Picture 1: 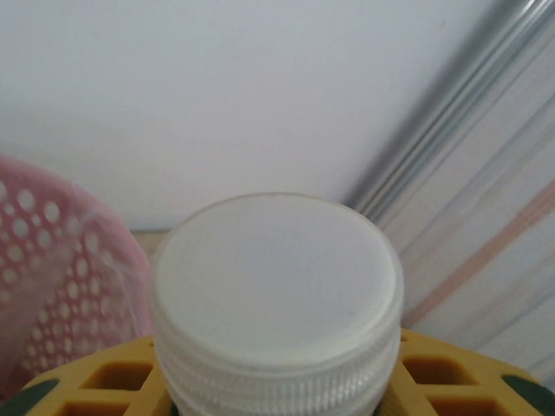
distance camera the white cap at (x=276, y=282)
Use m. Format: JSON {"value_m": 0.057}
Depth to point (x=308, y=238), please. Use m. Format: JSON {"value_m": 0.065}
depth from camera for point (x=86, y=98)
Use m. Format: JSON {"value_m": 0.431}
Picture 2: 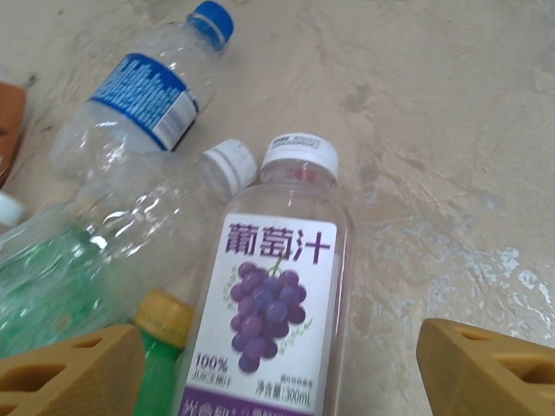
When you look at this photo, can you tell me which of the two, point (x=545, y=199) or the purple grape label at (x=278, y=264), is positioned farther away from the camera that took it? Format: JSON {"value": "point (x=545, y=199)"}
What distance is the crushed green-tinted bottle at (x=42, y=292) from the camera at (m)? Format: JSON {"value_m": 0.134}
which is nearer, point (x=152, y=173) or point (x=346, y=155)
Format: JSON {"value": "point (x=152, y=173)"}
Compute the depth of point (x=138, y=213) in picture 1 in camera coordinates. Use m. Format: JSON {"value_m": 0.609}
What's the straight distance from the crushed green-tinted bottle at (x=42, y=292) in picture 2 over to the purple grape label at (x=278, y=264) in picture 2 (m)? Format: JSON {"value_m": 0.093}
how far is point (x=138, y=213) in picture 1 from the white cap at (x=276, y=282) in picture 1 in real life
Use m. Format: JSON {"value_m": 0.602}
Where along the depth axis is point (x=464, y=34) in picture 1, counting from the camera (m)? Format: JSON {"value_m": 0.711}
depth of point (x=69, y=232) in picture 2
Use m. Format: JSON {"value_m": 0.149}
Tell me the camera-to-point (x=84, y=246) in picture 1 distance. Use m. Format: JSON {"value_m": 0.273}
